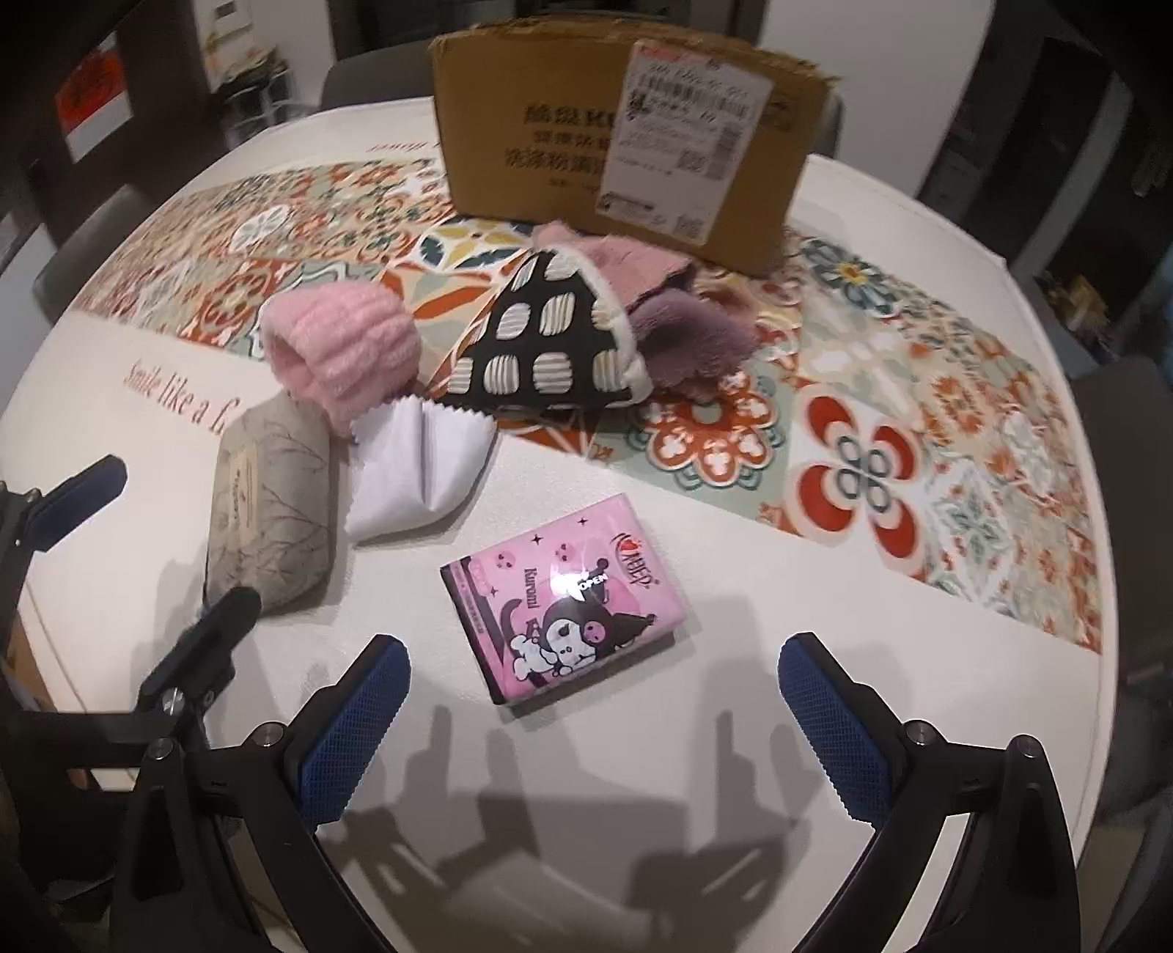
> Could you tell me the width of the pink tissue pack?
It's about 2.7 inches across.
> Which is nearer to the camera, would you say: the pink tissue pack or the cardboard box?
The nearer one is the pink tissue pack.
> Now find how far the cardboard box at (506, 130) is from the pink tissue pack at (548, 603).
About 10.7 inches.
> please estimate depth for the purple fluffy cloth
6.9 inches or so.
